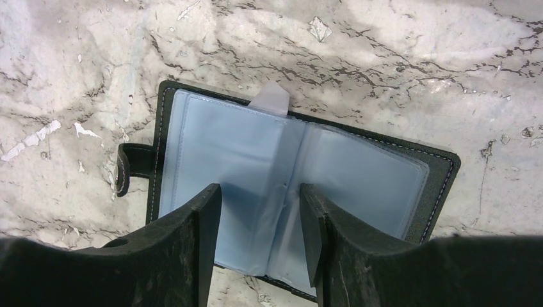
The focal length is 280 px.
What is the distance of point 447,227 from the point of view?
142 mm

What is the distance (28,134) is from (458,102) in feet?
0.857

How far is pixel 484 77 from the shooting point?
124 mm

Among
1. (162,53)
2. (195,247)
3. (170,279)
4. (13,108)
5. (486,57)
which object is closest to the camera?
(170,279)

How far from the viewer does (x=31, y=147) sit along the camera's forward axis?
7.47 inches

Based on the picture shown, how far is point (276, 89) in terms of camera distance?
0.474 feet

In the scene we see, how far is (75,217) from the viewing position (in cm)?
19.6

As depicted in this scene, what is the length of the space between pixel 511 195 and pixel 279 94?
0.406 feet

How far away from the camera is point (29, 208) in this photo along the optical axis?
203mm

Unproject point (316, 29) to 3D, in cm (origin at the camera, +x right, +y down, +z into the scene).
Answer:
(2.1, -6.1, 13.5)

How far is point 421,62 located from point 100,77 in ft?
0.581

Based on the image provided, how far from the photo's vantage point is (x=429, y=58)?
12.7 cm

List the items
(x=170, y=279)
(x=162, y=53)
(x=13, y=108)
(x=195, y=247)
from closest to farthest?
(x=170, y=279)
(x=195, y=247)
(x=162, y=53)
(x=13, y=108)

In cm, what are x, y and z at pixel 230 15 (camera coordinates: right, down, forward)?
(-2.2, -7.2, 14.2)

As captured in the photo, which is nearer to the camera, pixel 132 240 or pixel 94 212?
pixel 132 240

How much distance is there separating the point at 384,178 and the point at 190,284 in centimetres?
9.8

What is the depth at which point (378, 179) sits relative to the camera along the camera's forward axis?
13.6 centimetres

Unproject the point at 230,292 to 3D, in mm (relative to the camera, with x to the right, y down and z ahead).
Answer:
(-28, 90, 181)

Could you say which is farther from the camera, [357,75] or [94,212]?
[94,212]

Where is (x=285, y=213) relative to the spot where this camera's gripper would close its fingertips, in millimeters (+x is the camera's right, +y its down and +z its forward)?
(14, 14, 3)

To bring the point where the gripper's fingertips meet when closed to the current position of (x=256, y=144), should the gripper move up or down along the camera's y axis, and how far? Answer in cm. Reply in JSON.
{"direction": "up", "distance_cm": 2.4}

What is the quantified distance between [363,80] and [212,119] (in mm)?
78

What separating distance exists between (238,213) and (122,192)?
0.197 ft

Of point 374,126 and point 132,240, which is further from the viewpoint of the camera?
point 374,126

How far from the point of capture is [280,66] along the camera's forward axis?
0.142 metres

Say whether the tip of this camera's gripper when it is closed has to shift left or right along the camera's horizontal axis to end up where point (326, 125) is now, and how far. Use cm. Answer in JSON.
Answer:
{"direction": "right", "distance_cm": 3.4}

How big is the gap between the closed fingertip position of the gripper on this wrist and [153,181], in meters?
0.067
